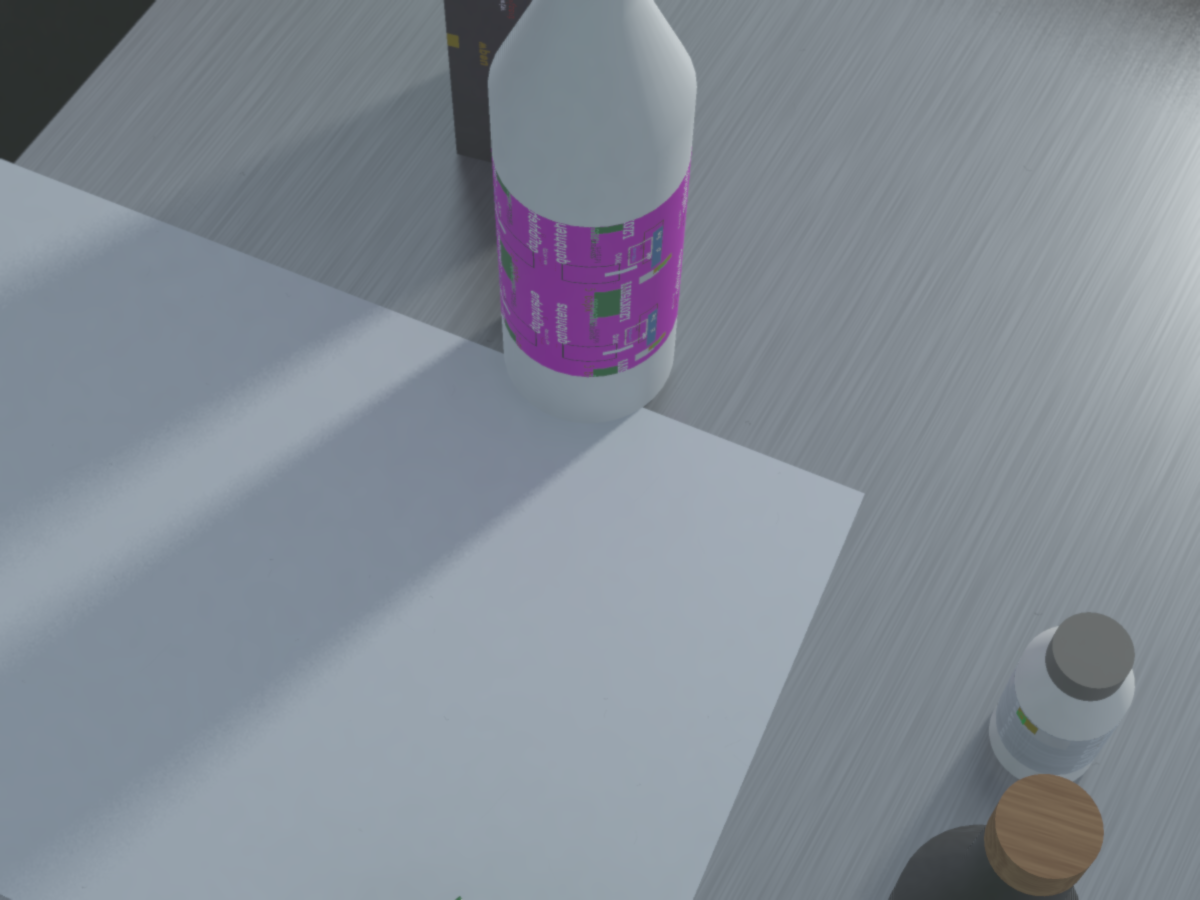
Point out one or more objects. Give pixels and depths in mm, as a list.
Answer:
- bottle [1064, 698]: 739 mm

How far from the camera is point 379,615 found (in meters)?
0.832

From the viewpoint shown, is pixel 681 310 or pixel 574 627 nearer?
pixel 574 627

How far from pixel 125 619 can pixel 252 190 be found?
0.722 feet

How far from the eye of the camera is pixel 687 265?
3.007 feet

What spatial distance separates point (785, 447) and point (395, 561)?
0.577 ft

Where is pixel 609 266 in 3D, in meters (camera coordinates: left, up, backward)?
(-0.004, 0.070, -0.768)

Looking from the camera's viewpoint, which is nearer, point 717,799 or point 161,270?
point 717,799

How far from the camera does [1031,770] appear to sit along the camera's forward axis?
2.591 feet

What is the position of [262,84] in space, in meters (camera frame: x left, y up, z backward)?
(0.162, 0.175, -0.963)

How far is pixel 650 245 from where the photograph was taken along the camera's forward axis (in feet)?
2.518

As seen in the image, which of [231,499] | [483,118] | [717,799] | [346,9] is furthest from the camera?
[346,9]

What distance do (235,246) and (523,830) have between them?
30.7 centimetres

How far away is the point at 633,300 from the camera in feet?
2.610

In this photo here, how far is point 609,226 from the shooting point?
2.441 ft

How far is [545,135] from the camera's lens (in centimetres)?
70.8

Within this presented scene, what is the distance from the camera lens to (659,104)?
2.319ft

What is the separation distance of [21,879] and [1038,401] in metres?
0.470
